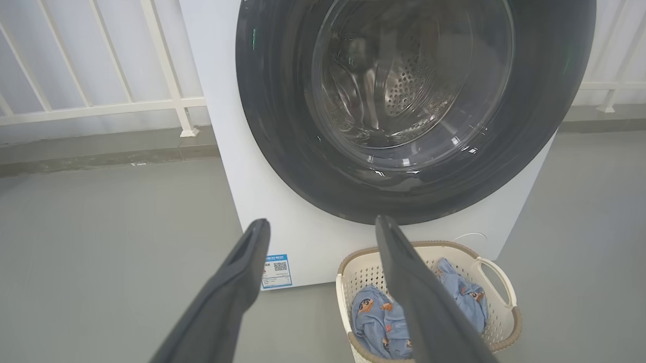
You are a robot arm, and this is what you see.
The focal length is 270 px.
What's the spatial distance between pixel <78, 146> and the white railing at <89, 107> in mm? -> I get 234 millimetres.
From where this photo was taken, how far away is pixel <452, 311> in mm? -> About 64 millimetres from the camera.
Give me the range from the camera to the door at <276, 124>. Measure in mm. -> Approximately 379 millimetres.
